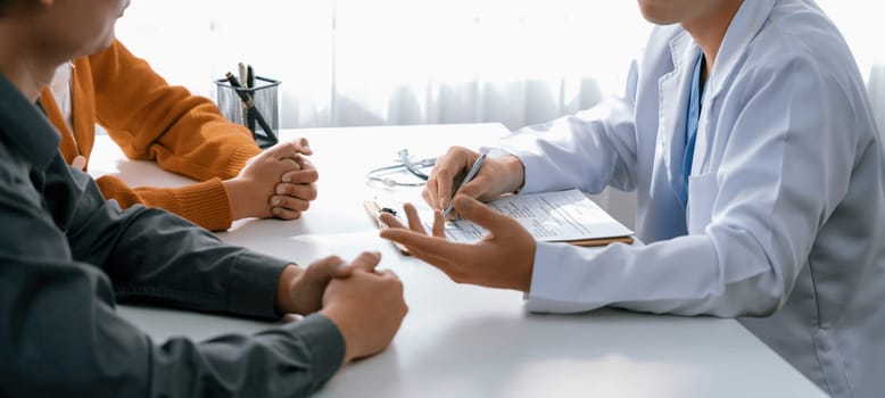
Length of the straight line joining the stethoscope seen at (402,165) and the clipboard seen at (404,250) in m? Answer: 0.35 m.
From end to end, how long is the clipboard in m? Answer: 0.32 m.
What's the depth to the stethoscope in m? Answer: 2.13 m.
